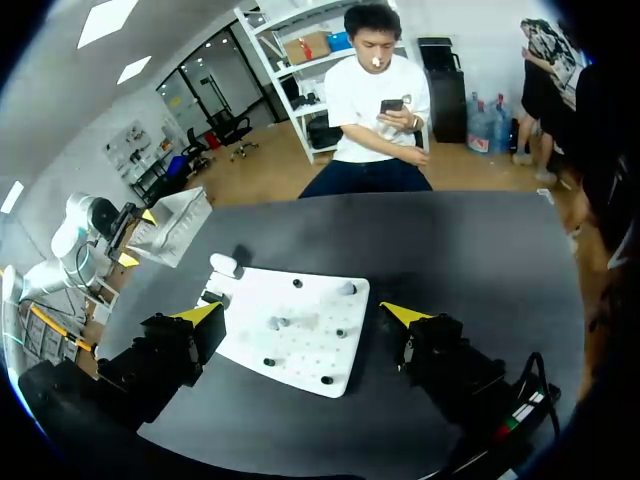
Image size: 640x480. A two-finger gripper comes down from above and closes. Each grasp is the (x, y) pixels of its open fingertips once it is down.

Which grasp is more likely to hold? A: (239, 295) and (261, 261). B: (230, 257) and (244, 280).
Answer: B

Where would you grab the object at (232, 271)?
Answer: [[227, 289], [232, 253]]

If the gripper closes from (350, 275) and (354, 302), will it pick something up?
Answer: Yes

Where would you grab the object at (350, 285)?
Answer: [[345, 272], [354, 306]]

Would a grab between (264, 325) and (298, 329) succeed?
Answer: Yes

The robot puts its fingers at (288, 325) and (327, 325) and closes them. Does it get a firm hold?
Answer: No

